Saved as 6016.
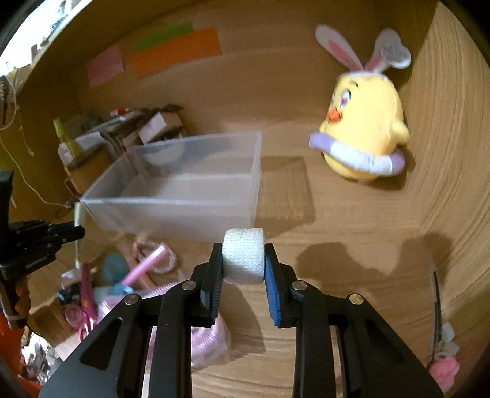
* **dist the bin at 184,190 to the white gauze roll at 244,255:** 0.24m.
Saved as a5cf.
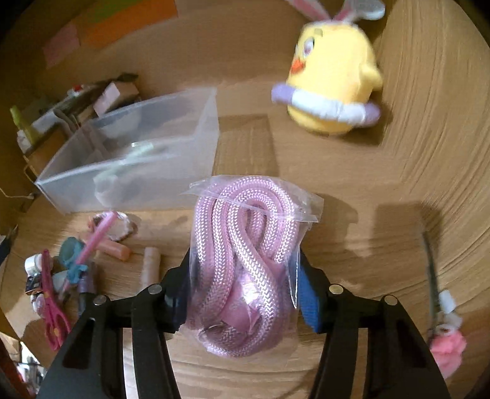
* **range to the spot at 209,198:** 0.11m.
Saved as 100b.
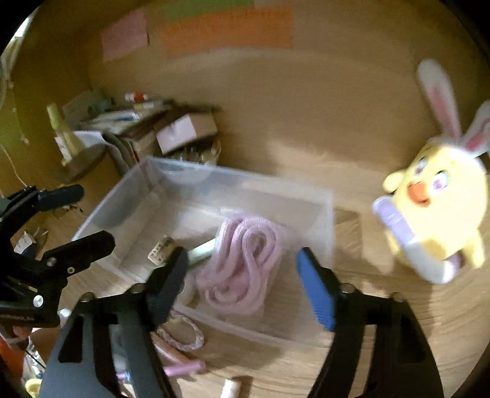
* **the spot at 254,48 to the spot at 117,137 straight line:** 0.23m.
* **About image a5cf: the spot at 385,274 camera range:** 0.13m.
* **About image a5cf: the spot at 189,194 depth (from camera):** 0.18m.
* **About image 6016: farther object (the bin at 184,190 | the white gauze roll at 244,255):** The bin.
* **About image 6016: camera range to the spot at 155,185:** 0.34m.
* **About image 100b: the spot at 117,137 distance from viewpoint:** 0.22m.
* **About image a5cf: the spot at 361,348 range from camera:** 0.09m.
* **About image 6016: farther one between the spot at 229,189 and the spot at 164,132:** The spot at 164,132.
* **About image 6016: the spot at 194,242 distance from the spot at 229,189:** 0.11m.
